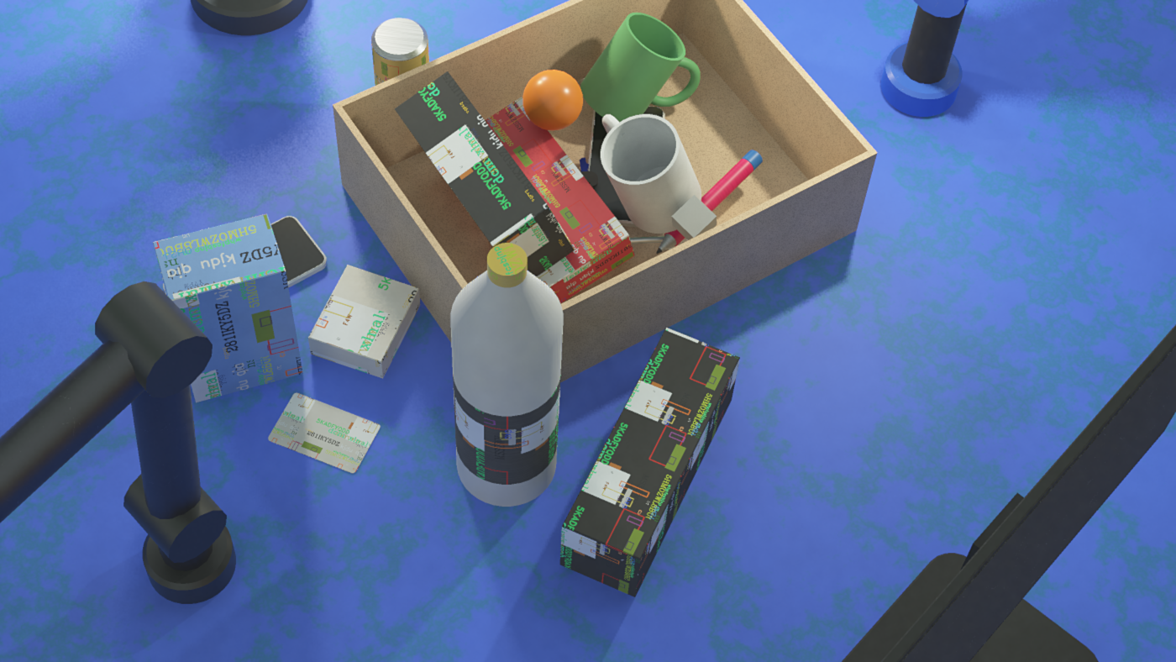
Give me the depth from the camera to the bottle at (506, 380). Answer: Close to 1.47 metres.
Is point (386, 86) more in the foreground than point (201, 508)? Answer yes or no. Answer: No.
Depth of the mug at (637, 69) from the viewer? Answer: I'd say 1.79 metres.
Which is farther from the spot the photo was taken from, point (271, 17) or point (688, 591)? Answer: The farther one is point (271, 17).
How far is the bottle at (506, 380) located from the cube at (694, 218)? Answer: ~0.33 metres
